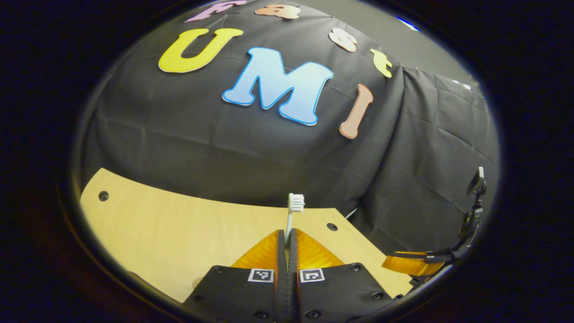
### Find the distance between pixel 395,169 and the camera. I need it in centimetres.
72.0 centimetres from the camera.

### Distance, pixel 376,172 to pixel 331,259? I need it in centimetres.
approx 99.3 centimetres

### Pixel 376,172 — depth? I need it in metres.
Its depth is about 0.869 metres.

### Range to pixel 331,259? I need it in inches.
Maybe 3.0 inches.

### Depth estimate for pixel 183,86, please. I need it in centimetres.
It's about 38.0 centimetres away.

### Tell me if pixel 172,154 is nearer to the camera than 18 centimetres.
no

